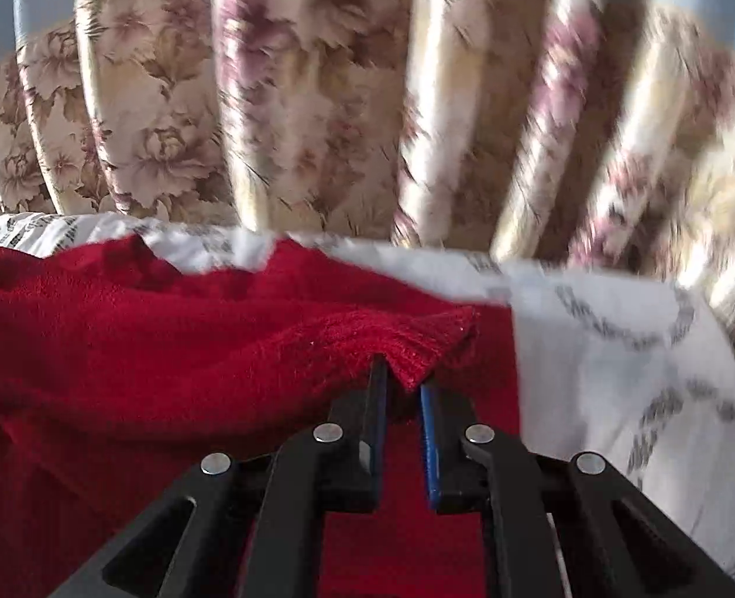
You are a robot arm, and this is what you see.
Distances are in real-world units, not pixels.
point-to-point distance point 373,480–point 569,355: 18.7 centimetres
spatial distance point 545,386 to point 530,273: 10.2 centimetres
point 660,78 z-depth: 20.3 centimetres
